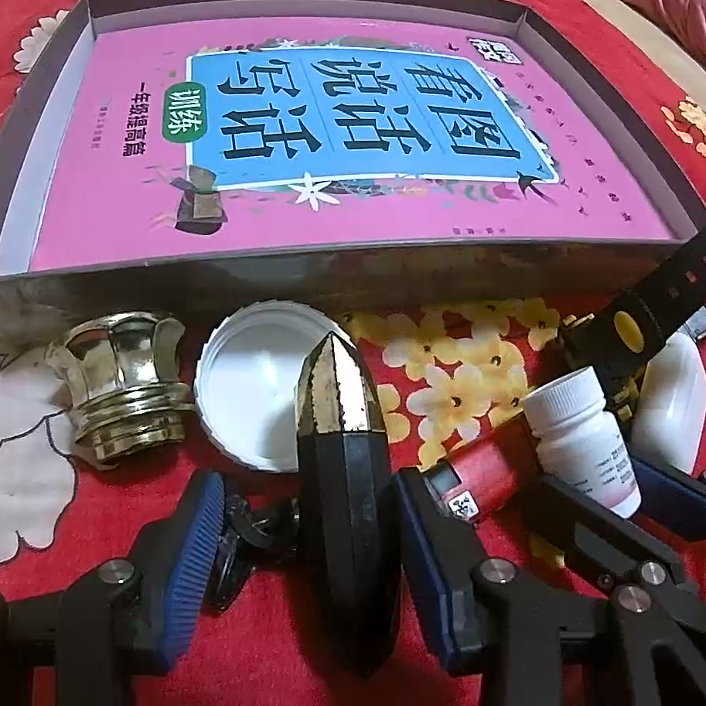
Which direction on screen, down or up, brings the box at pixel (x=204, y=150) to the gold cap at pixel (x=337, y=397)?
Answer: down
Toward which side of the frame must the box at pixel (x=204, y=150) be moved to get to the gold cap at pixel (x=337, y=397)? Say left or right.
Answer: right
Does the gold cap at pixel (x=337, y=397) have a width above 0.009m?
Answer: Yes
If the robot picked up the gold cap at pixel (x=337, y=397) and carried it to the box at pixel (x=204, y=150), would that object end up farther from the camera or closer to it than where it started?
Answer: farther
